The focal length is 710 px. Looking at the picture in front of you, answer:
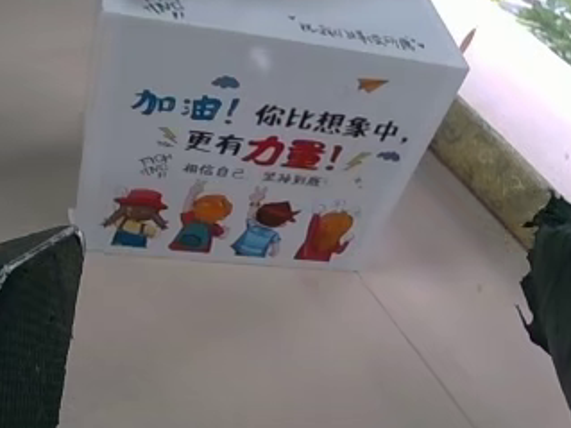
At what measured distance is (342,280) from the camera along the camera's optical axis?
0.413m

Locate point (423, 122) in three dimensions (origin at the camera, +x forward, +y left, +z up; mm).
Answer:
(372, -70, 48)

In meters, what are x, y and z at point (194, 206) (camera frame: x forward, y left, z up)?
(0.382, 0.050, 0.005)

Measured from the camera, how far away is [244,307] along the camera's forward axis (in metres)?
0.375

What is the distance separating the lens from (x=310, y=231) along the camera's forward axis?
41.1cm

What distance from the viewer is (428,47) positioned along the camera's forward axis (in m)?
0.358

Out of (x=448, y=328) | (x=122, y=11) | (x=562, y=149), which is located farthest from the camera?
(x=562, y=149)

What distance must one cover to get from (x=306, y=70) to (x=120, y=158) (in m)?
0.103

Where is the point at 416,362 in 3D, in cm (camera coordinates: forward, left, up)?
(38.8, -6.9, -7.9)

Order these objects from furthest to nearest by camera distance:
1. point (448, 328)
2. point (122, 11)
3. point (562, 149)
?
point (562, 149) > point (448, 328) > point (122, 11)

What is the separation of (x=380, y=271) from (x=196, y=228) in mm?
115

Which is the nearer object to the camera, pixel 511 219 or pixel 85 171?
pixel 85 171

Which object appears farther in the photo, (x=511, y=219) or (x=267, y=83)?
(x=511, y=219)

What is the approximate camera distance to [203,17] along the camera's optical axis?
1.047 feet

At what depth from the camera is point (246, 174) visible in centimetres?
37.6

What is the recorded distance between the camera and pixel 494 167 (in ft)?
1.632

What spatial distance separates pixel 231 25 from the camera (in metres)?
0.321

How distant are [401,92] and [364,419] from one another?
163 millimetres

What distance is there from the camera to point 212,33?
318 mm

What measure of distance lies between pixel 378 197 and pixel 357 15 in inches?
4.05

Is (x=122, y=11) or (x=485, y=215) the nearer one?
(x=122, y=11)

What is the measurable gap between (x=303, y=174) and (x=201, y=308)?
3.54 inches

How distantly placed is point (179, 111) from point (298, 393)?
14.9 cm
